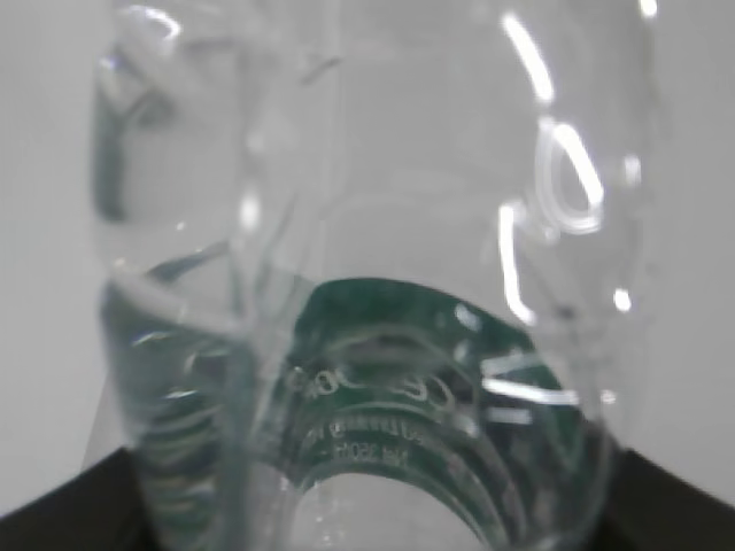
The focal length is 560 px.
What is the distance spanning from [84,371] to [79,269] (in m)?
0.064

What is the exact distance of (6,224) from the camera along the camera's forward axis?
33.8 centimetres

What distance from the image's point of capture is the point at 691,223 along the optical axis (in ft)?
0.932

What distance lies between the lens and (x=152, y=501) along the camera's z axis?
0.068m

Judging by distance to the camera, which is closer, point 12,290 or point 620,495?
point 620,495

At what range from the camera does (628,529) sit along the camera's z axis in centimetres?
6.1

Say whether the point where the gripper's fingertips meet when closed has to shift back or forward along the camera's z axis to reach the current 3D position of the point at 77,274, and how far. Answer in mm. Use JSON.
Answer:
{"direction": "forward", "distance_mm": 221}

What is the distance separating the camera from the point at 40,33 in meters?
0.323

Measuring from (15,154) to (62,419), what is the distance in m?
0.164

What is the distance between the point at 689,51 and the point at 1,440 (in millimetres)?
454

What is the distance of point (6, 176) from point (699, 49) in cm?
38.7

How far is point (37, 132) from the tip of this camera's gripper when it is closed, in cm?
29.9

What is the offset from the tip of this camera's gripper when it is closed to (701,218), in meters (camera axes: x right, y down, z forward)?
(0.166, -0.043, 0.162)

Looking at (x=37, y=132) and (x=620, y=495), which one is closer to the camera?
(x=620, y=495)

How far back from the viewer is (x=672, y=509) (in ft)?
0.217

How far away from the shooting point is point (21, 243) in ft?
1.112

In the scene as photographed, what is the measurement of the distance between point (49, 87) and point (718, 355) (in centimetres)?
38.5

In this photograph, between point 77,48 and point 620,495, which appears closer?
point 620,495

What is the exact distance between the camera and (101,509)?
6.6 centimetres

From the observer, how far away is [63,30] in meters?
0.326

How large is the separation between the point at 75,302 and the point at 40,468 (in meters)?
0.111

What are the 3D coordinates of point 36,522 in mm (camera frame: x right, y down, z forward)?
(-37, 30, 63)

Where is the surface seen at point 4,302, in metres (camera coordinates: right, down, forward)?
(-0.222, 0.029, 0.345)

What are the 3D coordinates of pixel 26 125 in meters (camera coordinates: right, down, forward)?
(-0.199, -0.074, 0.329)

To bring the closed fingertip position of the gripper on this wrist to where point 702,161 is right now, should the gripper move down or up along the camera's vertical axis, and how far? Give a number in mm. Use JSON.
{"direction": "up", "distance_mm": 72}
